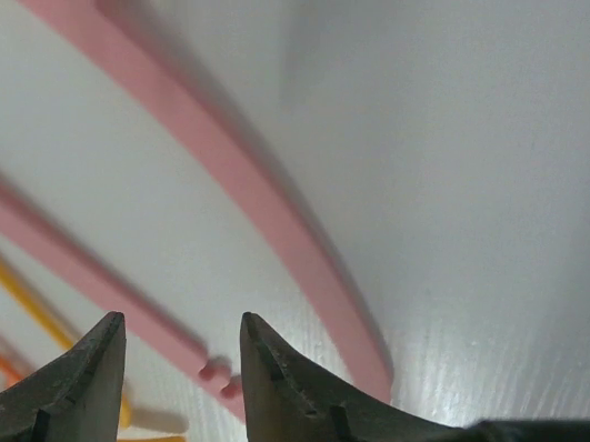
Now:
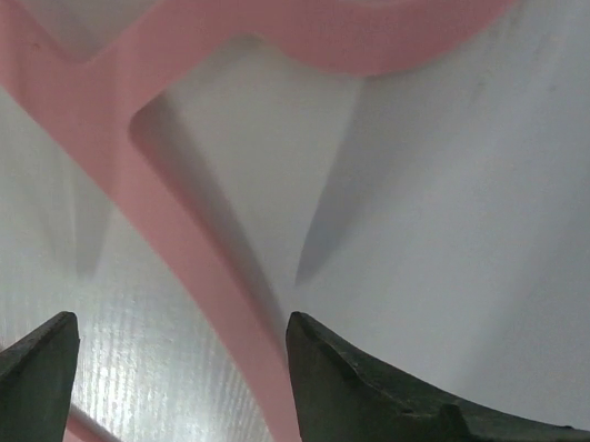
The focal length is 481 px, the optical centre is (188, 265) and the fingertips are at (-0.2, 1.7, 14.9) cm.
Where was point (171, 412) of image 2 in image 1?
[229, 296]
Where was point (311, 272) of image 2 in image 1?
[294, 102]
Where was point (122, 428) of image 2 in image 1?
[189, 312]
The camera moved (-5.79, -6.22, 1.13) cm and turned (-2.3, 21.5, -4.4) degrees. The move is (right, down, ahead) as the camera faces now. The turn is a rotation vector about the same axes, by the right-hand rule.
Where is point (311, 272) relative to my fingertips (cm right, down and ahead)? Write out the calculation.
Match in image 1: (294, 102)
Lens distortion: small
With the camera's turn undone = (294, 102) rotated by (2.3, -21.5, 4.4) degrees = (125, 84)
Disparity in y = 84 - 272 = -188 px
Pixels from centre = 84 - 265 = -181 px
Depth = (focal length * move down - pixels from centre * move ahead) / disparity = (481 * (-6.22) - (-181) * 1.13) / (-188) = (-2991.82 - (-204.53)) / (-188) = -2787.29 / (-188) = 14.8 cm
Right of the camera = (x - centre x) * depth / focal length = (311 - 188) * 14.8 / 481 = 3.8 cm
Down from the camera = (y - centre y) * depth / focal length = (272 - 265) * 14.8 / 481 = 0.2 cm
Offset = (right, down, depth) - fingertips = (3.8, 0.2, 14.8) - (-0.2, 1.7, 14.9) = (4.0, -1.5, -0.1) cm
Would closing now pinch that exact spot? maybe
